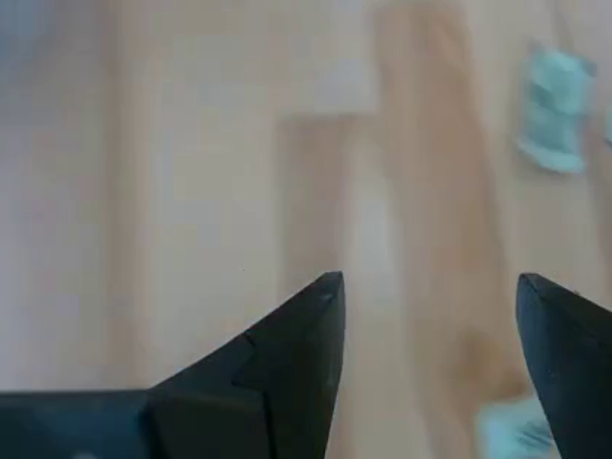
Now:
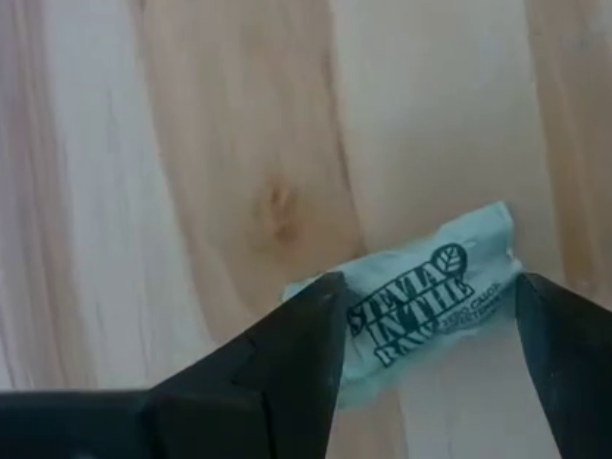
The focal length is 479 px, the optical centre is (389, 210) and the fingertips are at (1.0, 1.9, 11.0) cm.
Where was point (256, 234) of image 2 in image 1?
[461, 368]
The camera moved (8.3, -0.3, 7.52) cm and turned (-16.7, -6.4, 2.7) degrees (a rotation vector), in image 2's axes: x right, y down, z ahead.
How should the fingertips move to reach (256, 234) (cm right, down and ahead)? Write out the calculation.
Match in image 1: (461, 368)
Lens distortion: small
Corrected for the turn = (461, 368) rotated by (16.7, 6.4, -2.7) degrees = (516, 220)
Disparity in x = 516 − 256 = 260 px
Pixels from centre = 516 − 389 = 127 px
Depth = (focal length × move right − pixels from centre × move ahead) ÷ disparity = (479 × 8.3 − 127 × 7.52) ÷ 260 = (3975.7 − 955.04) ÷ 260 = 3020.66 ÷ 260 = 11.6 cm
Right of the camera = (x − centre x) × depth ÷ focal length = (256 − 389) × 11.6 ÷ 479 = -3.2 cm
Down from the camera = (y − centre y) × depth ÷ focal length = (234 − 210) × 11.6 ÷ 479 = 0.6 cm
Offset = (right, down, depth) − fingertips = (-3.2, 0.6, 11.6) − (1.0, 1.9, 11.0) = (-4.2, -1.3, 0.6) cm
Between the fingers? maybe
